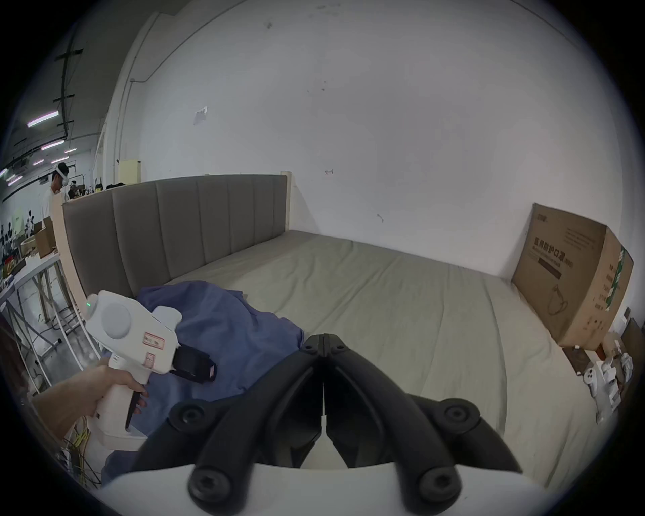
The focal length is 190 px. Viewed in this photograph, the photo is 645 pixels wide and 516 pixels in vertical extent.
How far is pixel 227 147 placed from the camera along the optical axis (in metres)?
1.27

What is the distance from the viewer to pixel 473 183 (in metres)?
0.75

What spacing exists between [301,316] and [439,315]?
41.7cm

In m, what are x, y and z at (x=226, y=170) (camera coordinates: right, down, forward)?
(-0.792, -0.725, 1.347)

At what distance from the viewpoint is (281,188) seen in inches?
42.28

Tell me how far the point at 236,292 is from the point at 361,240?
802 millimetres

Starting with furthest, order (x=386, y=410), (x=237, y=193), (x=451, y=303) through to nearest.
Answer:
1. (x=237, y=193)
2. (x=451, y=303)
3. (x=386, y=410)

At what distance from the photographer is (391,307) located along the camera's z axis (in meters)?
0.54

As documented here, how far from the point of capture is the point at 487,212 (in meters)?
0.76

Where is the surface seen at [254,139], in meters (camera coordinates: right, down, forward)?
(-0.489, -0.859, 1.158)

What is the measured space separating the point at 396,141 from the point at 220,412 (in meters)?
1.13

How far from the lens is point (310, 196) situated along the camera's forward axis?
3.775ft

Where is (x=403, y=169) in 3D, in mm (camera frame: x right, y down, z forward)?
(432, -474, 888)

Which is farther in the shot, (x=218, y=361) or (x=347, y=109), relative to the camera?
(x=347, y=109)

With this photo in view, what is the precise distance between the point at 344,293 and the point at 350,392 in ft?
1.75

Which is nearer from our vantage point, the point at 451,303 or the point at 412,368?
the point at 412,368

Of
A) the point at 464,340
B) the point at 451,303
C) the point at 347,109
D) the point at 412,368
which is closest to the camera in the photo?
the point at 412,368

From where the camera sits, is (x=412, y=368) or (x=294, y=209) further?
(x=294, y=209)

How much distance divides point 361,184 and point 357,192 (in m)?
0.05

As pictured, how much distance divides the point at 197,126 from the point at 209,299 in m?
1.91

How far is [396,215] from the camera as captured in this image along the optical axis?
0.99 metres

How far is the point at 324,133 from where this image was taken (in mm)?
978

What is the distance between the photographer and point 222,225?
2.427 ft
